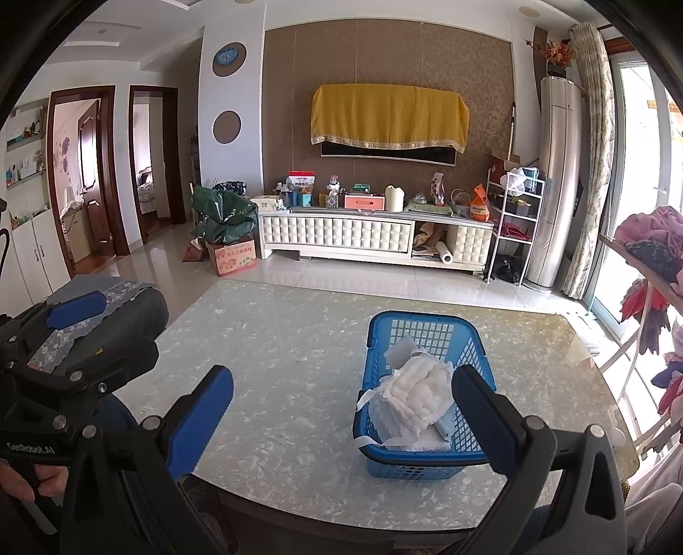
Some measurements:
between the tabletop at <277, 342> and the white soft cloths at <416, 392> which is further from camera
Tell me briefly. The tabletop is deeper.
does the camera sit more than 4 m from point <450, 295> no
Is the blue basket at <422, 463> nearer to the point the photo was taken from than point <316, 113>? yes
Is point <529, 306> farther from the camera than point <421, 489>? yes
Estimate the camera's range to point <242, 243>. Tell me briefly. It's 1.66 m away.
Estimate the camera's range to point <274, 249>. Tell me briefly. That's 1.99 m.
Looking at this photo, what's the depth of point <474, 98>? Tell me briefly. 1.36 m, roughly.
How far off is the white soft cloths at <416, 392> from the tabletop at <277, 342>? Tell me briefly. Roughly 0.32 m in a straight line.
